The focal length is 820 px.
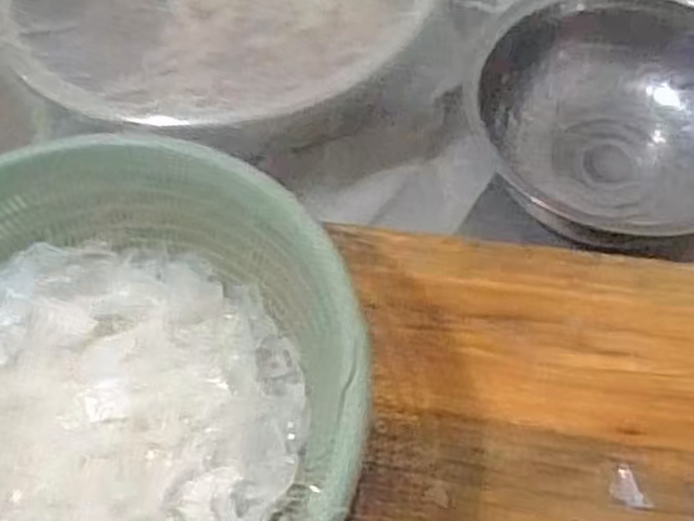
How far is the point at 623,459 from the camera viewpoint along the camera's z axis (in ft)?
1.692

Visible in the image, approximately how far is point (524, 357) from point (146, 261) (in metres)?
0.262

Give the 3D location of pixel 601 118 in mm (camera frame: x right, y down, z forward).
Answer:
(233, -130, 737)

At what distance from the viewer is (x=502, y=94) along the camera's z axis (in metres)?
0.698

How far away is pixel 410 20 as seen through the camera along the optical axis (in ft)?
2.120

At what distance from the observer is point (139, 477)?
46.8cm

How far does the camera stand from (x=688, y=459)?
0.511 metres

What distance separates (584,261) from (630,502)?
171mm

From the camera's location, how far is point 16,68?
0.669 m

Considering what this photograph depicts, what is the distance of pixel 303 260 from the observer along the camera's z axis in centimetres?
47.4

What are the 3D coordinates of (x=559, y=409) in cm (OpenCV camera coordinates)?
(14.0, 9.7, 53.3)

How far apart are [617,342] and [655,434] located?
0.064 m

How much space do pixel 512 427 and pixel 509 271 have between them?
0.373 feet

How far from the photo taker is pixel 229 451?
18.88 inches

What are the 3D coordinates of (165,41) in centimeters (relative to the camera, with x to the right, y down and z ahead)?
(-17.6, -21.4, 79.6)

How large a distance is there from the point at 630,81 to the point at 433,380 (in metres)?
0.364

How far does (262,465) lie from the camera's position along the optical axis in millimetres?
477

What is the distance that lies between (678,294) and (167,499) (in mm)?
366
